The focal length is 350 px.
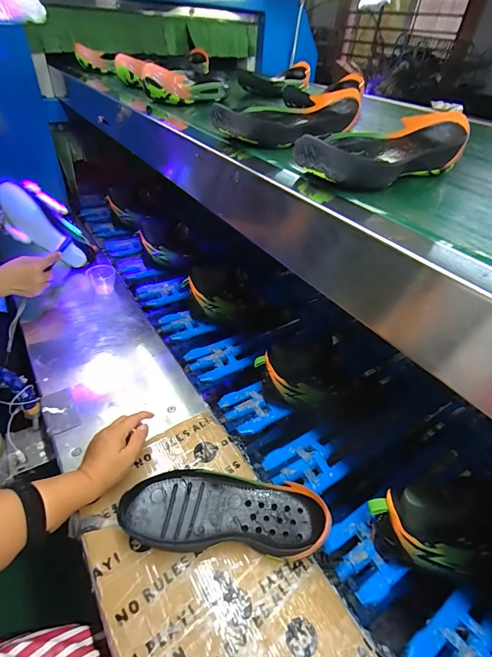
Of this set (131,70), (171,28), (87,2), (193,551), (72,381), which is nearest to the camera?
(193,551)

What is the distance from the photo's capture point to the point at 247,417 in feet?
2.116

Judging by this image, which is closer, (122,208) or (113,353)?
(113,353)

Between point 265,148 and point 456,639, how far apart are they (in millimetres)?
652

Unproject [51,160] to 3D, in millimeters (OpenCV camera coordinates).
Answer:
(-638, -551, 1159)

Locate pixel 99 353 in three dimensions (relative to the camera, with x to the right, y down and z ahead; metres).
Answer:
(-0.287, 0.049, 0.694)

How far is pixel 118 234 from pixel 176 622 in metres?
1.022

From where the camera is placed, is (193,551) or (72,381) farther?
(72,381)

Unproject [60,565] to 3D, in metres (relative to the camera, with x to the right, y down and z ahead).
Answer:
(-0.236, 0.302, 0.451)

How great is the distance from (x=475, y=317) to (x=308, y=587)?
518 millimetres

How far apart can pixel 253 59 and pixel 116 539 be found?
5.597ft

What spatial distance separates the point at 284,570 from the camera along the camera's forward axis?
1.408 ft

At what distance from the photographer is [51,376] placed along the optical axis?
0.646 metres

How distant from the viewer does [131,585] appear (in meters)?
0.408

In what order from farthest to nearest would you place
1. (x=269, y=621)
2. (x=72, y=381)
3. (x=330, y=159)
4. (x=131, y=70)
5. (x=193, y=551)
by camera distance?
(x=131, y=70), (x=72, y=381), (x=193, y=551), (x=269, y=621), (x=330, y=159)

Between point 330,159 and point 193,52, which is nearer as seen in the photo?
point 330,159

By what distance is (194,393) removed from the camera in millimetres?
630

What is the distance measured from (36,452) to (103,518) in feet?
0.686

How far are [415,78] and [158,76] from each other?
0.901 metres

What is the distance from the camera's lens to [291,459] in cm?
59.4

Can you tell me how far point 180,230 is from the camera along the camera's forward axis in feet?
3.081

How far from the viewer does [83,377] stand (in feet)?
2.126

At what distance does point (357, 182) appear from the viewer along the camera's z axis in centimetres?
35.1
